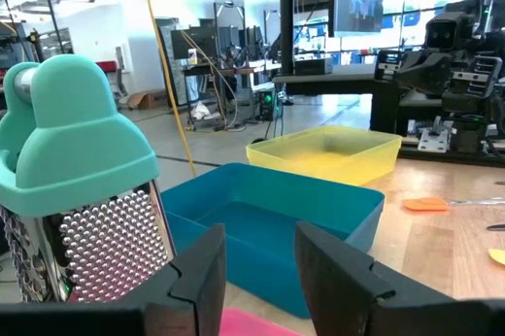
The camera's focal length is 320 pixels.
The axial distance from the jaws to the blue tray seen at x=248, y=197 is 39.0 centimeters.
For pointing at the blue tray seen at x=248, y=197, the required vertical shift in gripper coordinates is down.
